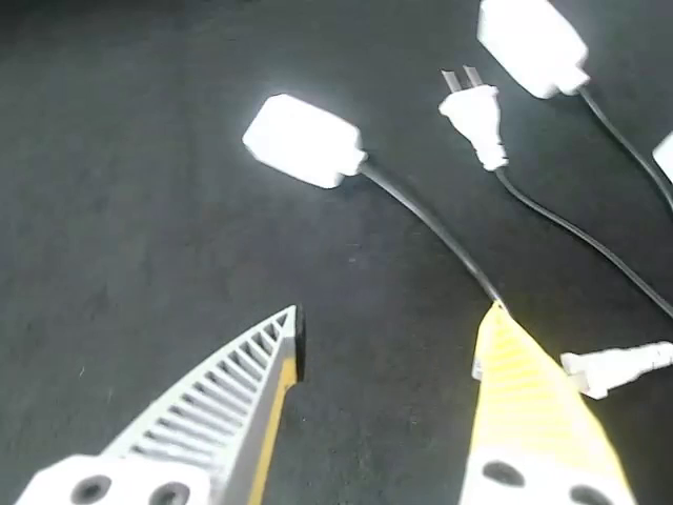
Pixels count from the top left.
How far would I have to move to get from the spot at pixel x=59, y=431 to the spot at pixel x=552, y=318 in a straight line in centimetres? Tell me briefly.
About 22.9 centimeters, straight-line.

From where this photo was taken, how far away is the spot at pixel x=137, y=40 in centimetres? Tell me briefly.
28.1 centimeters from the camera.

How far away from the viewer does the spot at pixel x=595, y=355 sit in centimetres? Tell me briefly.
18.7 centimeters.

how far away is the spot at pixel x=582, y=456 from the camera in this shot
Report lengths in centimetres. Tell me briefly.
Somewhere near 7.7 centimeters.

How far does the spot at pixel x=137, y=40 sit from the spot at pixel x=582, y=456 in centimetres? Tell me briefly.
About 29.7 centimeters.

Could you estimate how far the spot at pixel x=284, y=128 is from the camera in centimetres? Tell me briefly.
22.1 centimeters, roughly.

